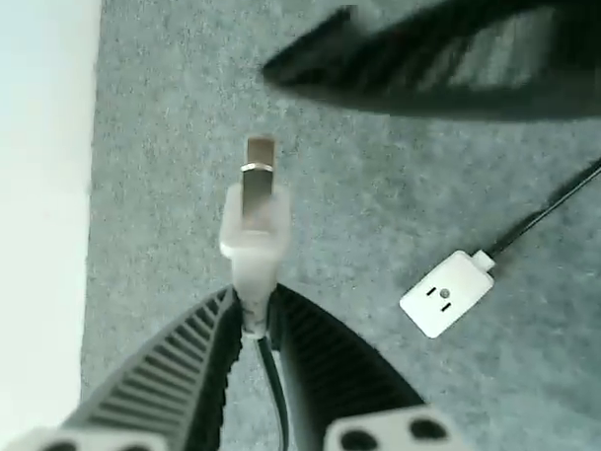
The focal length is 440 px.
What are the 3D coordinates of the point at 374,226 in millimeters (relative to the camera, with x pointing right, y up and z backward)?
(50, -1, -302)

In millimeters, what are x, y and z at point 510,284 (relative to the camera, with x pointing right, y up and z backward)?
(122, -34, -261)

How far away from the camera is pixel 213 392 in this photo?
94 millimetres

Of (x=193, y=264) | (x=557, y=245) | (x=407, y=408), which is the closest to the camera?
(x=407, y=408)

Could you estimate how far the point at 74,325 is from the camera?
0.560 meters

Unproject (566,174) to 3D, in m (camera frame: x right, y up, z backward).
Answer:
(0.143, 0.028, -0.243)

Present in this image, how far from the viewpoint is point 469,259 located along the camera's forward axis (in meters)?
0.269

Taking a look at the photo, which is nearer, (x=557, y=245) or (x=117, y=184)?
(x=557, y=245)

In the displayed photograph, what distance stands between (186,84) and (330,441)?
0.388 m

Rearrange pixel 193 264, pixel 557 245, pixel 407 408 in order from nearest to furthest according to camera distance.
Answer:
pixel 407 408 < pixel 557 245 < pixel 193 264

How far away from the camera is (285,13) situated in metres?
0.345

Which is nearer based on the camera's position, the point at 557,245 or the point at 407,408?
the point at 407,408

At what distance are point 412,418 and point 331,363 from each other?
0.023 meters

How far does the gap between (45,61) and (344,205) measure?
1.277ft

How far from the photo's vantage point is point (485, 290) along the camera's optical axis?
266 mm

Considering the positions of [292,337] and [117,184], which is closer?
[292,337]

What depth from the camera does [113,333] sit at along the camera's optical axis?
489 millimetres

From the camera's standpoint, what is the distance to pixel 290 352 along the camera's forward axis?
10.1 cm

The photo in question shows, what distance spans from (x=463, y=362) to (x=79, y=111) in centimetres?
47.8

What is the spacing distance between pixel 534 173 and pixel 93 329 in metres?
0.473

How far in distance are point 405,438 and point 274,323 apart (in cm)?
5.3

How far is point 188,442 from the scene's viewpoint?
0.075 meters

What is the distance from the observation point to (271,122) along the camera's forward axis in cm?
34.1
